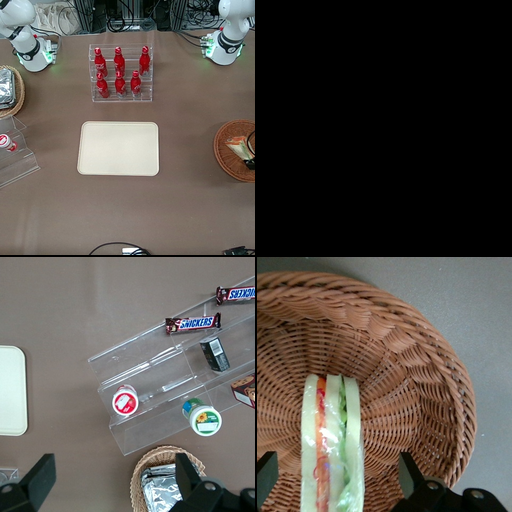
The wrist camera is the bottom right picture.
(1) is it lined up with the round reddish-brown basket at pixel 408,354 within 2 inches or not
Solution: no
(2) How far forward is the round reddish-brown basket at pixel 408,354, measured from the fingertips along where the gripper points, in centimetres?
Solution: About 2.6 centimetres, forward only.
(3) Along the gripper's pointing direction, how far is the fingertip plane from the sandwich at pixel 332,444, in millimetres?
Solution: 5 millimetres ahead.
